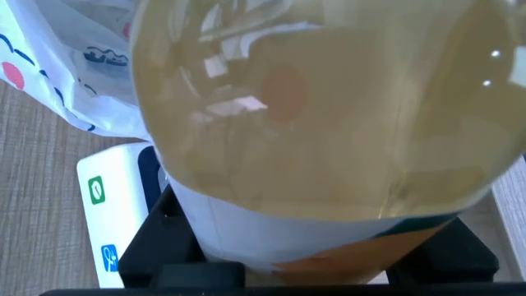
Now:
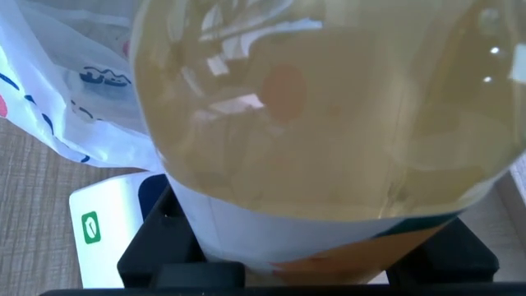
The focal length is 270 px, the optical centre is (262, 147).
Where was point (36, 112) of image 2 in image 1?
[49, 85]
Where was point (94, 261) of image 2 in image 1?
[100, 220]
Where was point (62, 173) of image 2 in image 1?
[69, 144]
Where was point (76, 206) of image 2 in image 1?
[82, 172]
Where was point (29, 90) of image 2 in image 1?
[44, 66]
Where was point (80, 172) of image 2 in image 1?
[86, 142]
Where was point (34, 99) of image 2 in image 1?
[47, 73]
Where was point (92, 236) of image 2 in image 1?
[98, 197]
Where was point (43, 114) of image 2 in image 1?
[55, 88]
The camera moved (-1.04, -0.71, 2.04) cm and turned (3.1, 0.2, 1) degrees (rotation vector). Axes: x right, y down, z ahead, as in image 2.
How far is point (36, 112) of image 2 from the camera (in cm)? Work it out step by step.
In image 1: (49, 85)
Lens distortion: small
Without the rotation = (49, 85) rotated by (-3.1, -0.2, -1) degrees = (49, 104)
Disparity in x = 49 - 36 = 13 px
Pixels from centre = 49 - 262 = -213 px
Depth = (focal length * move right - pixels from centre * move ahead) / disparity = (270 * (-1.04) - (-213) * 2.04) / 13 = (-280.8 - (-434.52)) / 13 = 153.72 / 13 = 11.8 cm
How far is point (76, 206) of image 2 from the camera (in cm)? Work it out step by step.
In image 1: (82, 172)
Lens distortion: small
Without the rotation = (82, 172) rotated by (-3.1, -0.2, -1) degrees = (80, 190)
Disparity in y = 190 - 206 = -16 px
Pixels from centre = 190 - 147 = 43 px
Depth = (focal length * move down - pixels from centre * move ahead) / disparity = (270 * (-0.71) - 43 * 2.04) / (-16) = (-191.7 - 87.72) / (-16) = -279.42 / (-16) = 17.5 cm
